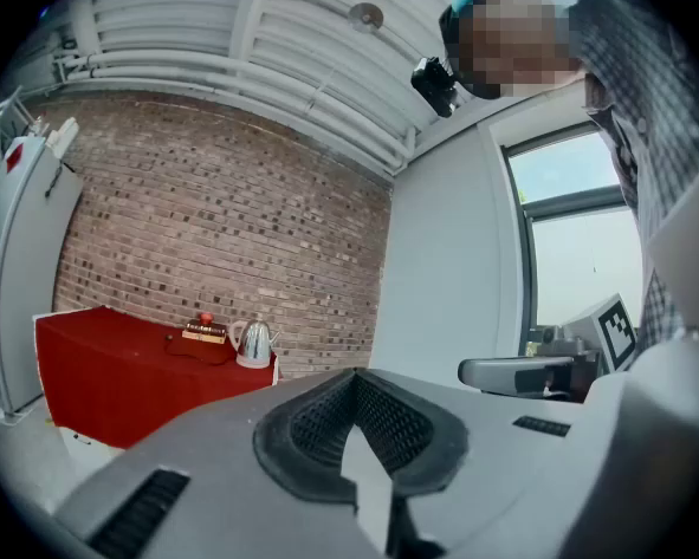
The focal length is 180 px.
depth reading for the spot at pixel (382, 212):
1.77 m
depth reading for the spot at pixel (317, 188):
1.41 m
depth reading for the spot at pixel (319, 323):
1.36 m
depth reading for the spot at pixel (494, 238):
0.90 m
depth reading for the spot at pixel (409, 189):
1.66 m
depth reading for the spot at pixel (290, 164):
1.29 m
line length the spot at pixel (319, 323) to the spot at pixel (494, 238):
1.35 m
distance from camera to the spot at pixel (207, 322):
0.88 m
